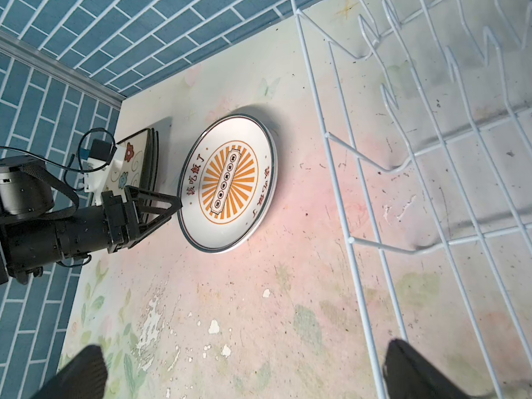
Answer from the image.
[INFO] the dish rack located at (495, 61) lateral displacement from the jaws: right 9.6 in
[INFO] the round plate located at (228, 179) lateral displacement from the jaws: left 0.7 in
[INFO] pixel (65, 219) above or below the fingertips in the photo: above
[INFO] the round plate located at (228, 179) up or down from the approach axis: down
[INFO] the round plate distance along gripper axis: 14.6 in
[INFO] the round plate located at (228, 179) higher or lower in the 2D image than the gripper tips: higher
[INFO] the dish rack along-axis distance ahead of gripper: 9.7 in
